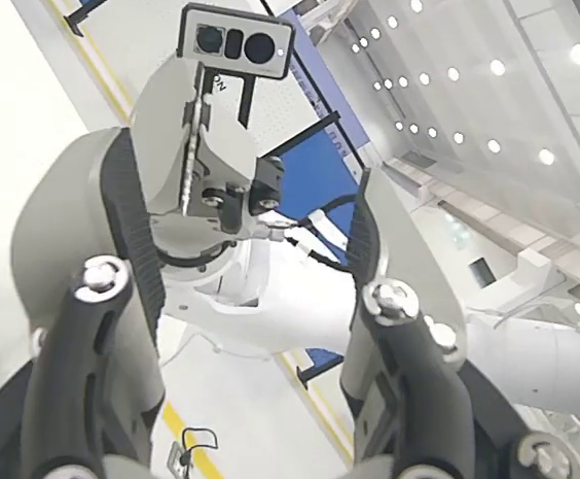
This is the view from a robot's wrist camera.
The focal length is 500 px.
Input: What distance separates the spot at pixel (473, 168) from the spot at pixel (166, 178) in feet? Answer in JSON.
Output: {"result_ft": 27.1}
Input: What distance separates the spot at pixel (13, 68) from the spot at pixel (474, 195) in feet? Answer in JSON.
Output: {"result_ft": 26.1}
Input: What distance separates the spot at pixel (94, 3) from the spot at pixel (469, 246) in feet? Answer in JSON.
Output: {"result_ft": 20.7}
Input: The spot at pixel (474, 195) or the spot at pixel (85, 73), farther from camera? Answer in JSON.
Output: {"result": "spot at pixel (474, 195)"}
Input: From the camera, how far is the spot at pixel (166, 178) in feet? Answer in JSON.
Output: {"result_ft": 0.7}
